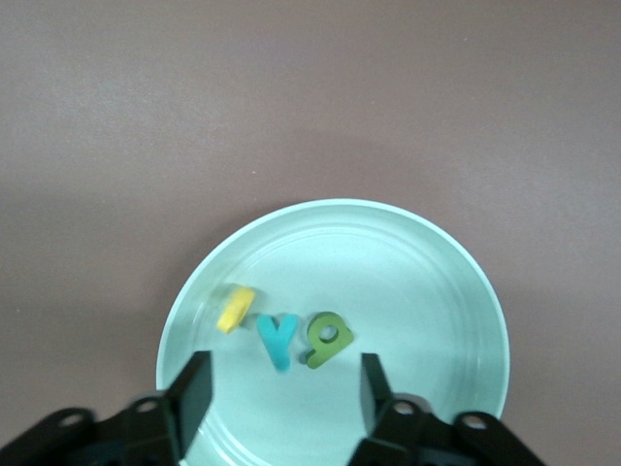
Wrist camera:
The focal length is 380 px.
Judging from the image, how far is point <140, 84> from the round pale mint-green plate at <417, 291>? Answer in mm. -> about 202 mm
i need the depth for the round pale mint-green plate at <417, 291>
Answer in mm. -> about 230 mm
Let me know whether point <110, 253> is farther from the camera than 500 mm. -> no
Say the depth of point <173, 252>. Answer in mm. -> about 221 mm
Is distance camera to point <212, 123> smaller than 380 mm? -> yes
